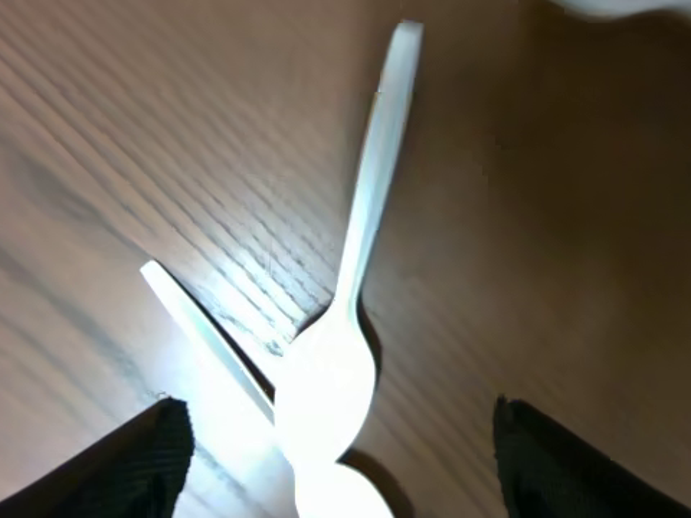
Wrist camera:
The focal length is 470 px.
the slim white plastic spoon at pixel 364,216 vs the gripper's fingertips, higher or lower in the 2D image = higher
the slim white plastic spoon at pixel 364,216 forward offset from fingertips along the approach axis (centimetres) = 9
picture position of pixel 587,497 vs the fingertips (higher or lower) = lower
